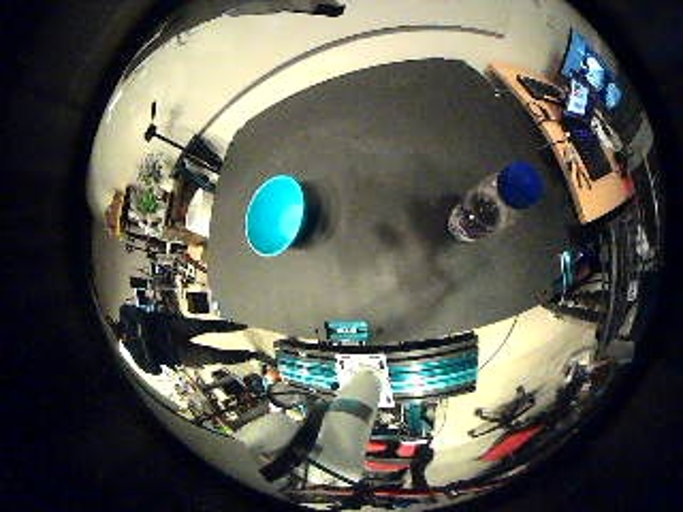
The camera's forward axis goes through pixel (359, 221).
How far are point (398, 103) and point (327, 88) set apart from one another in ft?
1.184

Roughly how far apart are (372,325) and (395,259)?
14.2 centimetres

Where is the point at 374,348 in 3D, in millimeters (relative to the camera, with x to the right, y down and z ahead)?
(3, 349, 344)

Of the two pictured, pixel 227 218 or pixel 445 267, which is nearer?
pixel 445 267

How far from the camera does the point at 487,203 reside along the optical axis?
14.8 cm

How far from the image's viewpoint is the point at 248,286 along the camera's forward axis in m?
0.373

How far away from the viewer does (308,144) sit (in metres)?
0.474

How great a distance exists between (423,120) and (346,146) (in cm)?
22.4

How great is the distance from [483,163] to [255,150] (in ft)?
2.621

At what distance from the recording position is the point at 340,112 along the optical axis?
490mm

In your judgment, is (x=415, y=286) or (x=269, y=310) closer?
(x=415, y=286)

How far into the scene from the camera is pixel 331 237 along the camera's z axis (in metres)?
0.357

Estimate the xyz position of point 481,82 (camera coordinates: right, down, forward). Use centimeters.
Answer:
(39.2, -48.0, 40.7)

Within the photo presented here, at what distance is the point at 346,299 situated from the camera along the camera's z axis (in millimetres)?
309

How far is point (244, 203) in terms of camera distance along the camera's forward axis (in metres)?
0.472

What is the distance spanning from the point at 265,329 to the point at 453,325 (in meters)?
0.457

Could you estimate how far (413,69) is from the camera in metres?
0.500

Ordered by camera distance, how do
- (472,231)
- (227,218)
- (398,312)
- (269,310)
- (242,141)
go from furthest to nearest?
(242,141) → (227,218) → (269,310) → (398,312) → (472,231)

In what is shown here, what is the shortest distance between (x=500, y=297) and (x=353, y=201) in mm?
372

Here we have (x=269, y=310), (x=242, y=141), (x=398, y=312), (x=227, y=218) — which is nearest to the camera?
(x=398, y=312)

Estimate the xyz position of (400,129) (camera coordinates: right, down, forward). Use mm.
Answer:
(72, -230, 406)

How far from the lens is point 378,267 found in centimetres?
31.4

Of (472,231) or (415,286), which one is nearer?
(472,231)
